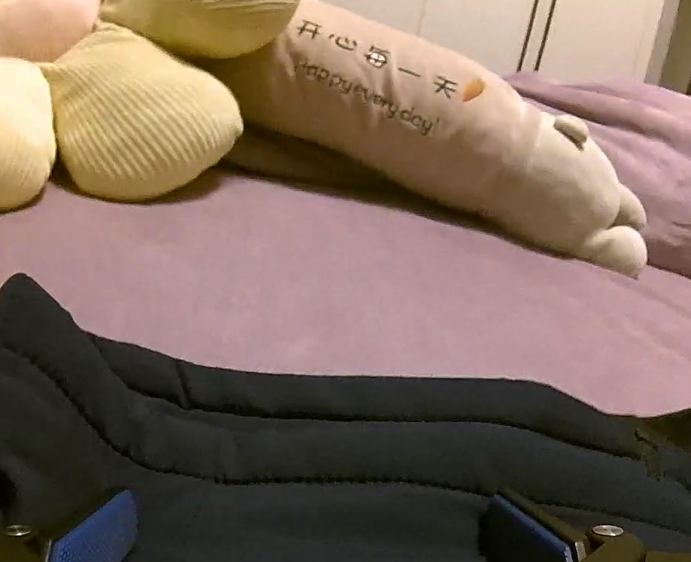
Prompt: So how far away from us is the spot at (661,268) in this picture? Tell me briefly.
Response: Roughly 619 millimeters from the viewpoint.

Prompt: Check whether the distance from the camera to the spot at (240,485) is below 300 millimeters. Yes or no?
Response: Yes

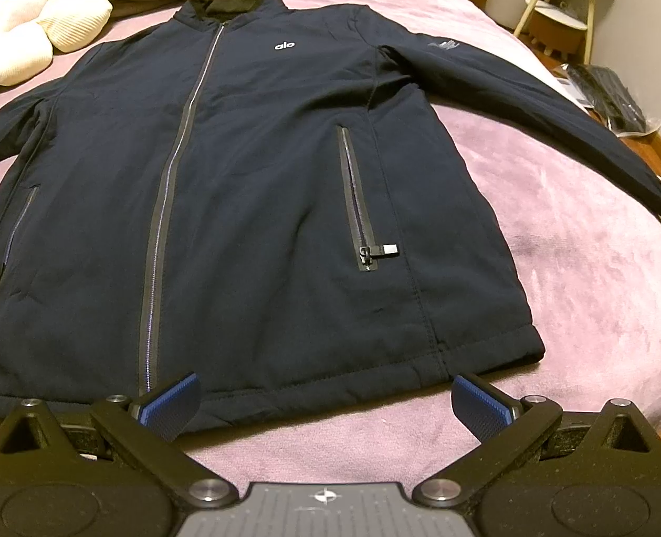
Prompt: So how far away from us is the spot at (573,86) in this picture? Tell me briefly.
Response: Roughly 1570 millimeters from the viewpoint.

Prompt: Check whether the distance from the camera to the spot at (111,181) is below 200 millimeters. Yes or no?
Response: No

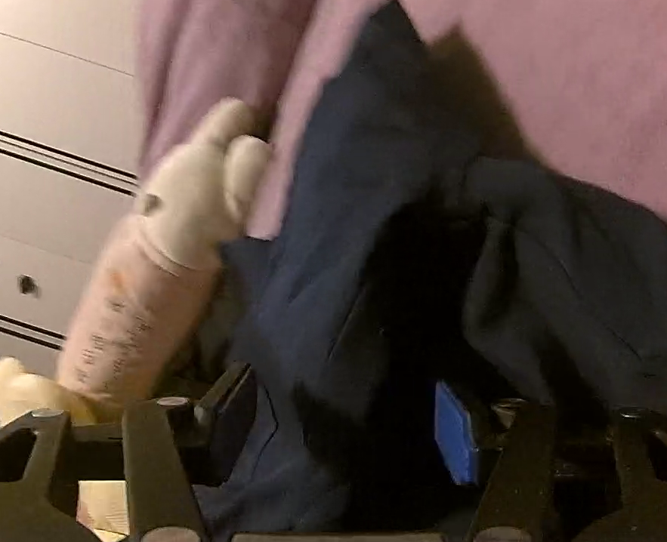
Prompt: So how far away from us is the spot at (106,16) in this picture? Tell me briefly.
Response: Roughly 1730 millimeters from the viewpoint.

Prompt: Check whether the distance from the camera to the spot at (388,90) is below 370 millimeters. Yes or no?
Response: Yes

